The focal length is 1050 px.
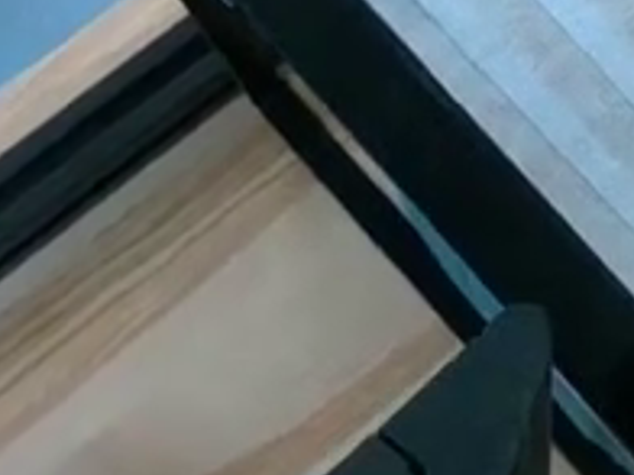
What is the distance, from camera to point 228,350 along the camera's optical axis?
28.3cm

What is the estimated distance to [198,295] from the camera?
28.6 centimetres

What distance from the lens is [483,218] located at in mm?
111

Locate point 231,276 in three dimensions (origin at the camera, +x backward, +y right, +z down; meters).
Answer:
(-0.284, -0.021, 0.010)

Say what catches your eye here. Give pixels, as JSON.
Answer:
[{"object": "thin black frame bar", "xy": [276, 72]}]

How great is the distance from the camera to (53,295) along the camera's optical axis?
290 mm

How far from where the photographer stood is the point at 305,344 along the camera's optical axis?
10.96 inches

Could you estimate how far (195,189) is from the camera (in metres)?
0.286

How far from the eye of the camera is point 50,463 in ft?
0.946

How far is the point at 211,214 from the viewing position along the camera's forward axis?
0.938 ft

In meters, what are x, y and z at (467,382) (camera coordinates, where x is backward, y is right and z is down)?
(-0.084, 0.012, 0.012)

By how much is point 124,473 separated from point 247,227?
0.069 metres

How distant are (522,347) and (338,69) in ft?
0.133
